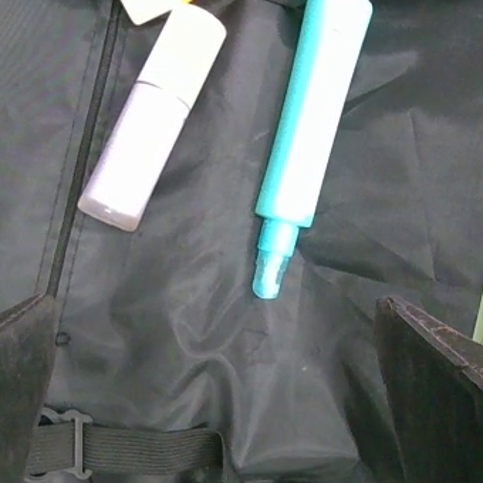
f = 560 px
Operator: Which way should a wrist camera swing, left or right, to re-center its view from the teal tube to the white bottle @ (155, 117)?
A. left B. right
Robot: A
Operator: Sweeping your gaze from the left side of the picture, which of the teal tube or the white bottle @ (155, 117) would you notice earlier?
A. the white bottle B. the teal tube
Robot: A
